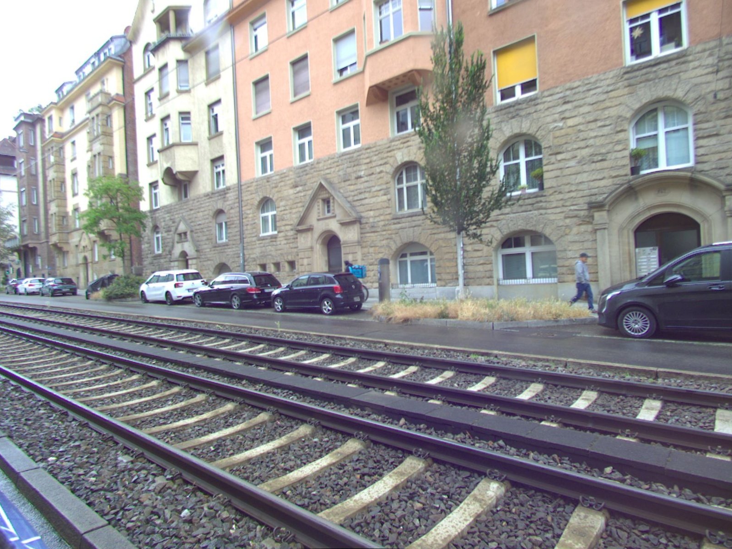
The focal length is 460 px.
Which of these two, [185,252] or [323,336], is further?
[185,252]

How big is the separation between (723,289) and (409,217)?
451 inches

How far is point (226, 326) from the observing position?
12162 millimetres

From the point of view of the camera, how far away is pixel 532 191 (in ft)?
51.8

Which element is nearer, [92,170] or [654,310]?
[654,310]

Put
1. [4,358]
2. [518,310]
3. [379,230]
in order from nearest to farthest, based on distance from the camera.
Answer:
[4,358]
[518,310]
[379,230]

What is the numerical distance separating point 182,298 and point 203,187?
32.0 ft

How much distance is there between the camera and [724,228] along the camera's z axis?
12339 mm

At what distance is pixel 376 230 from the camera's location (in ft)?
64.9

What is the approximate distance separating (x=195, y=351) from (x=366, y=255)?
12.1 meters

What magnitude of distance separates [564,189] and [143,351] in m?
13.0

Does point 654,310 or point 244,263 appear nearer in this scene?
point 654,310

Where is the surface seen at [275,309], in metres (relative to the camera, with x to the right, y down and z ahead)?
(-3.43, 1.27, 17.13)

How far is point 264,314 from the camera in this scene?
1723 centimetres

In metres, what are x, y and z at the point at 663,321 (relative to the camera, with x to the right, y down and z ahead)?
(5.95, 0.92, 9.27)

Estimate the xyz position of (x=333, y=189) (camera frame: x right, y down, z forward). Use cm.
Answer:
(-151, -386, 2125)

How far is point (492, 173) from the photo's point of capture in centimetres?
1344

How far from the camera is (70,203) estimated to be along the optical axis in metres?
44.0

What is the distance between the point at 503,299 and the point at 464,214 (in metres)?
2.84

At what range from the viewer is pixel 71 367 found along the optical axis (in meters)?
8.12

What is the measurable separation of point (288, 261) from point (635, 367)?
1723cm

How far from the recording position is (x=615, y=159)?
13.9 metres

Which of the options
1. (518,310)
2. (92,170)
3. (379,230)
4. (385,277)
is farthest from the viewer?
(92,170)
